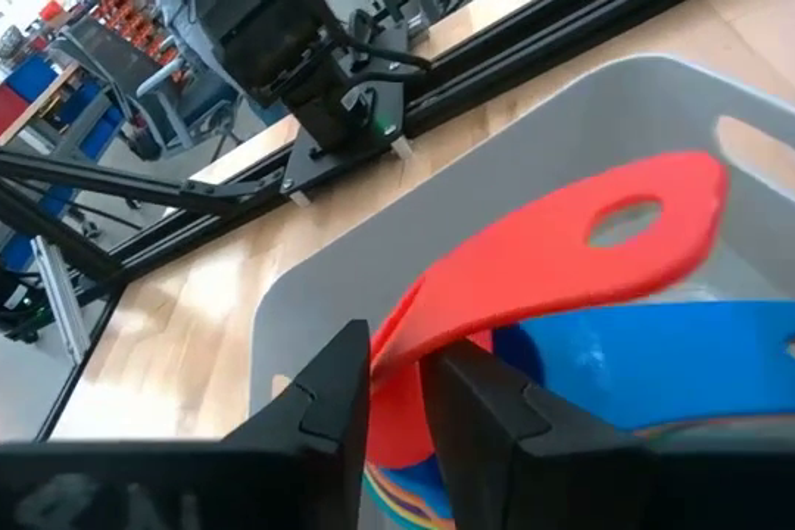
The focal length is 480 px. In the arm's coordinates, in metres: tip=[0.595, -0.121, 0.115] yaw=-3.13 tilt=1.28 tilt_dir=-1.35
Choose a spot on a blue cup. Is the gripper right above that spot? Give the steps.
Blue cup: pixel (679, 361)
Spot straight below the gripper: (398, 344)
Offset right in the image ≈ 0.052 m
Offset up in the image ≈ 0.004 m
Image right, in the arm's axes = (cos(yaw), sin(yaw)) = (cos(-3.13), sin(-3.13)) = (-1.000, -0.012)
Image up, in the arm's axes = (-sin(yaw), cos(yaw)) = (0.012, -1.000)
Move = offset right * image right + offset up * image up = 0.052 * (-1.000, -0.012) + 0.004 * (0.012, -1.000) = (-0.052, -0.005) m
New position = tip + move = (0.595, -0.121) + (-0.052, -0.005) = (0.543, -0.126) m
Length of the move = sqrt((-0.052)^2 + (-0.005)^2) = 0.052 m
Lined up (within 0.02 m)? 0.052 >= 0.02, so no
